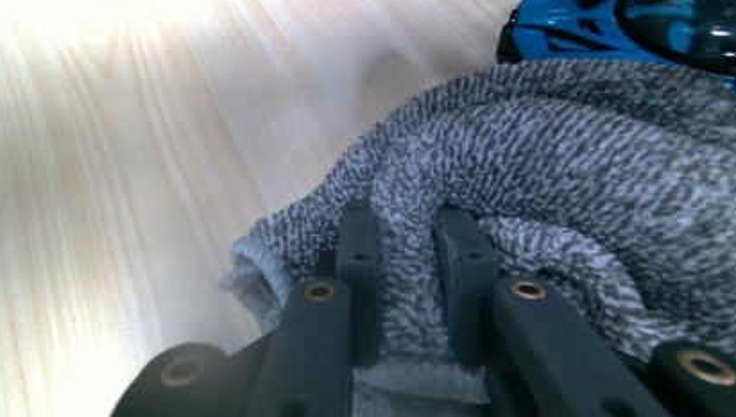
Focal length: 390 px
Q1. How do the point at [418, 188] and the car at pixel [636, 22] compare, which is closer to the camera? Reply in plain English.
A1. Of the point at [418, 188] and the car at pixel [636, 22], the lower depth value goes to the point at [418, 188].

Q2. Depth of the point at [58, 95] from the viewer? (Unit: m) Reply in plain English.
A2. The distance from the camera to the point at [58, 95] is 0.18 meters.

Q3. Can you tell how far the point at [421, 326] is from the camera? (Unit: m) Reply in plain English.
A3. The point at [421, 326] lies at roughly 0.08 meters from the camera.

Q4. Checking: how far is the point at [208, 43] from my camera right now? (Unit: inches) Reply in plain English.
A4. The z-distance from the camera to the point at [208, 43] is 7 inches.

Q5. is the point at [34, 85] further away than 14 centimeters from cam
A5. yes

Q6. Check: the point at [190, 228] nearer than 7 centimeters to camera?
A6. no

